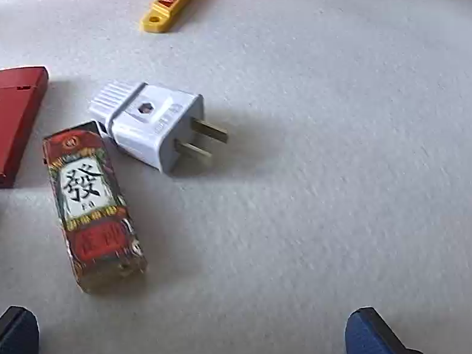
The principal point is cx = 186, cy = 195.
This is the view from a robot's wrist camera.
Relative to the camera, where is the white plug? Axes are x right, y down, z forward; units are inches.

[-0.5, -1.1, 5.3]

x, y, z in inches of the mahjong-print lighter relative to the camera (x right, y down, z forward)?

[-1.3, 0.1, 4.9]

